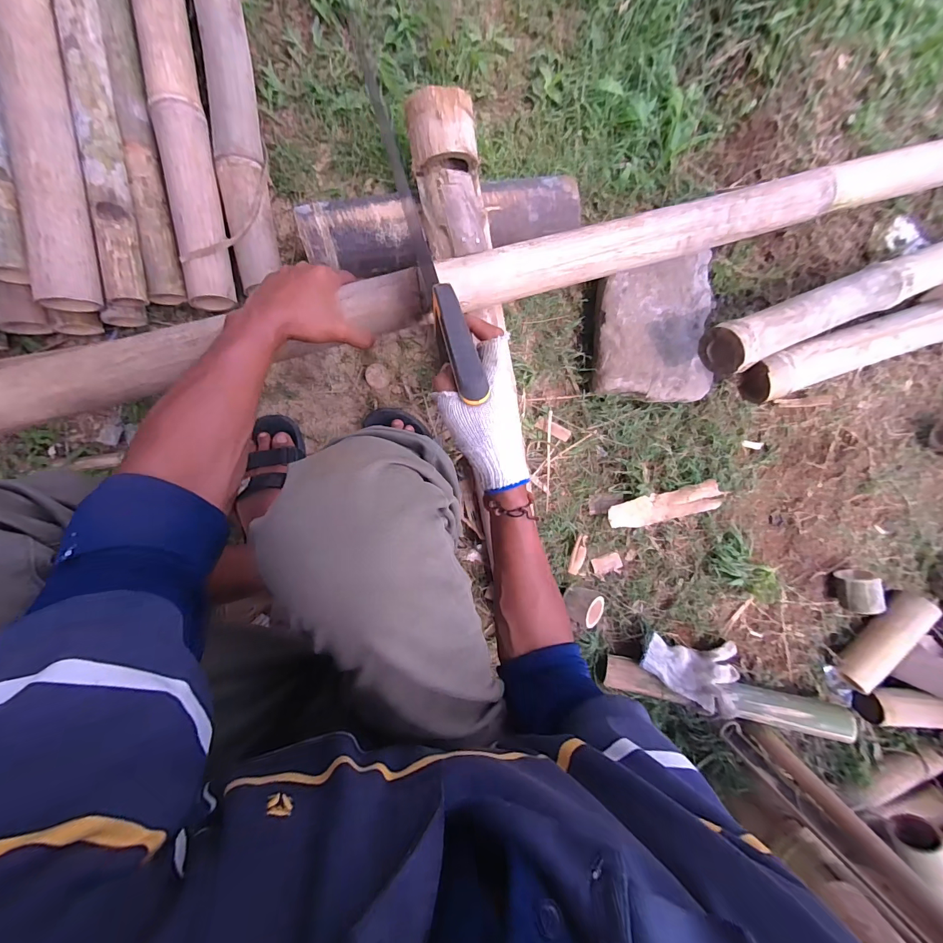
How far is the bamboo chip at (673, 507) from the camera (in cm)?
72.8
